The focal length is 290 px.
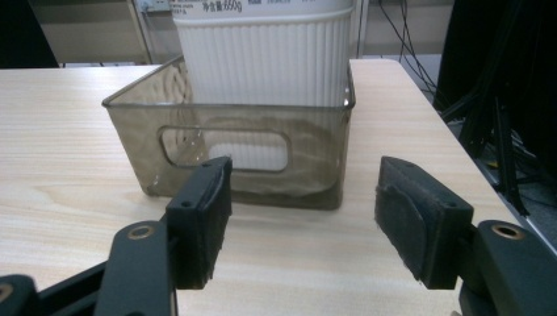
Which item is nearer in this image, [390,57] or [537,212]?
[537,212]

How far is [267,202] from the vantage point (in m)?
0.21

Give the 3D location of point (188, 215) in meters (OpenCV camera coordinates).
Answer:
(-0.022, 0.014, 0.069)

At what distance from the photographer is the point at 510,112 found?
1.14 metres

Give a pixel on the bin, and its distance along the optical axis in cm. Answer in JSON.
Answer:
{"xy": [199, 132], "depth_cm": 18.4}

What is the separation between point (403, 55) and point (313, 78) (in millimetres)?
1538

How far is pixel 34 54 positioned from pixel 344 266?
157.0cm

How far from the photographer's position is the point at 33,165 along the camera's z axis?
0.885 feet

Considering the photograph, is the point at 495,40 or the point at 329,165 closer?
the point at 329,165

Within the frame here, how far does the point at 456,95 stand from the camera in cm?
122.5

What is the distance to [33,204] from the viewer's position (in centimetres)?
22.4

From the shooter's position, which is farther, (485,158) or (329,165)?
(485,158)

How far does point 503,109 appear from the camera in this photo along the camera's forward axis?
1.09m

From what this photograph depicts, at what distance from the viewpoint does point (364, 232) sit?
0.616 ft

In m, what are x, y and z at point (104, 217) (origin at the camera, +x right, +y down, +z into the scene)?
(-0.128, 0.044, 0.209)

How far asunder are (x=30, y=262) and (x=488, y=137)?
1.46m

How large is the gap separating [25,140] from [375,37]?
1.51m

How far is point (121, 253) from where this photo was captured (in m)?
0.06
